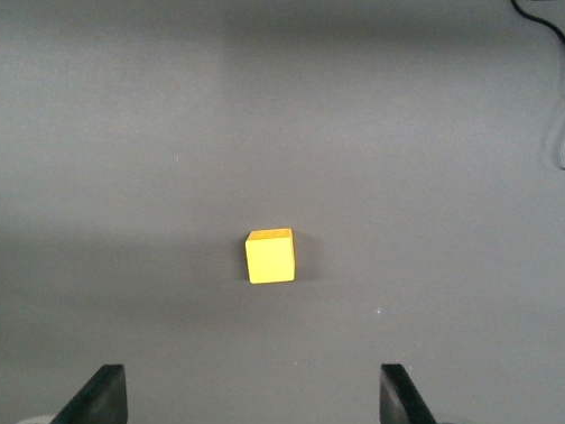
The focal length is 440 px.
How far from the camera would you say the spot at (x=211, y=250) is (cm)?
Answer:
53.9
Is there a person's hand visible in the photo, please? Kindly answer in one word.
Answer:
No
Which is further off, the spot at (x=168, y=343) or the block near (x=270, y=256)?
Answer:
spot at (x=168, y=343)
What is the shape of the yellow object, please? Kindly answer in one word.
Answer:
Cube
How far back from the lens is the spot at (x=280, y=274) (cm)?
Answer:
48.6
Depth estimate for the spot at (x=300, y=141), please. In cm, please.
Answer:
51.4
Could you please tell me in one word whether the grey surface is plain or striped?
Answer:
Plain
